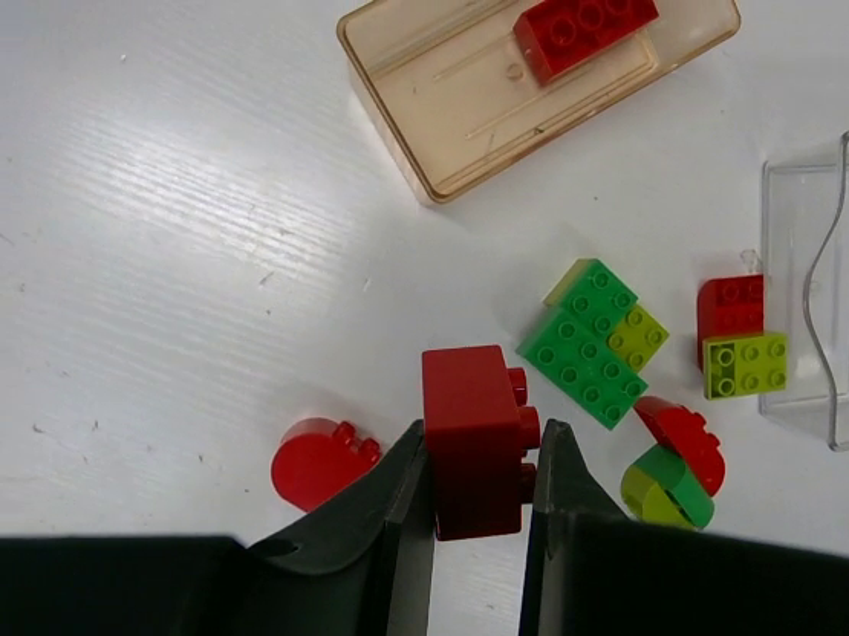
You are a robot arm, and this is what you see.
Along the camera's depth axis, the yellow-green lego at (x=742, y=366) relative to the red lego at (x=481, y=424) is farther.
Vertical direction of the yellow-green lego at (x=742, y=366) from the orange-tinted container at (x=450, y=92) in the frame: down
Pushing the red lego at (x=481, y=424) to the orange-tinted container at (x=450, y=92) moves it, in depth from the camera, farther
